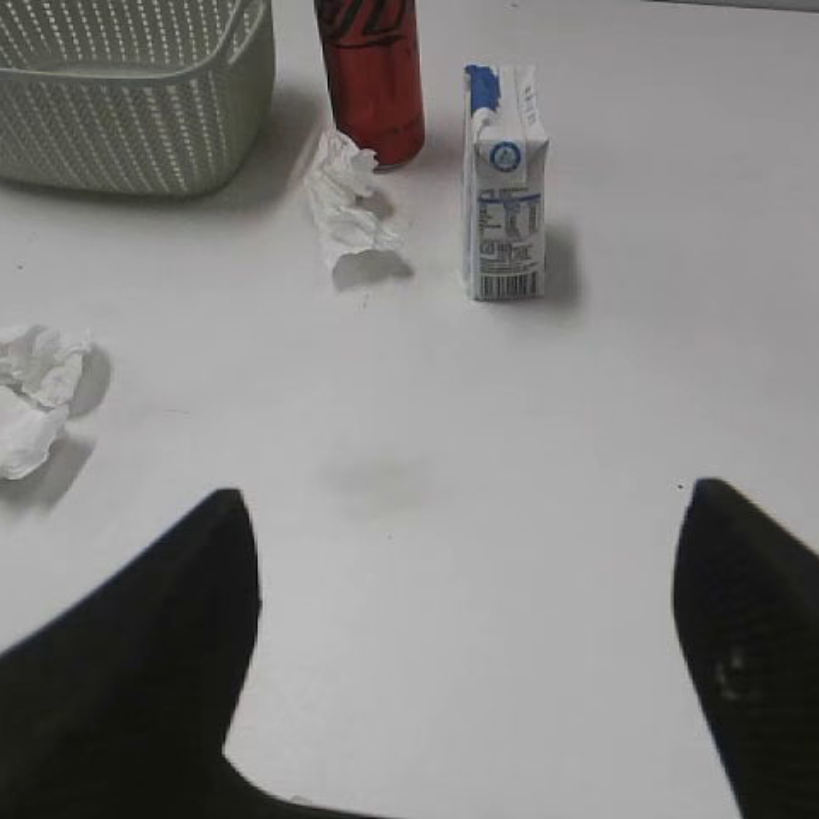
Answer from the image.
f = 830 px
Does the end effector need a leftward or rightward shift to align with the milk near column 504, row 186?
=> Right
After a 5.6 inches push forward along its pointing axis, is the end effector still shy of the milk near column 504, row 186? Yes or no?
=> Yes
